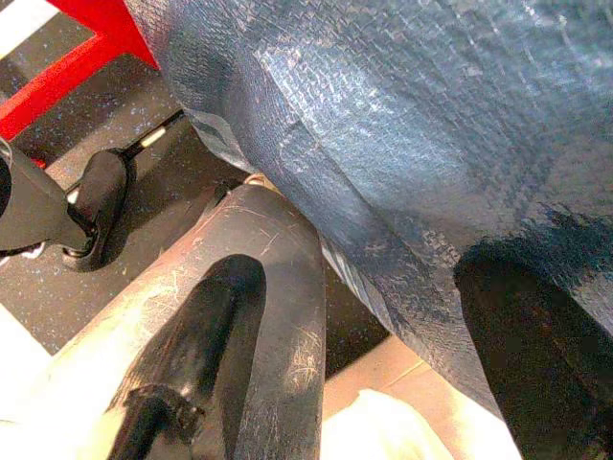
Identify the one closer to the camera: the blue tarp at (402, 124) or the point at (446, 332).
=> The blue tarp at (402, 124)
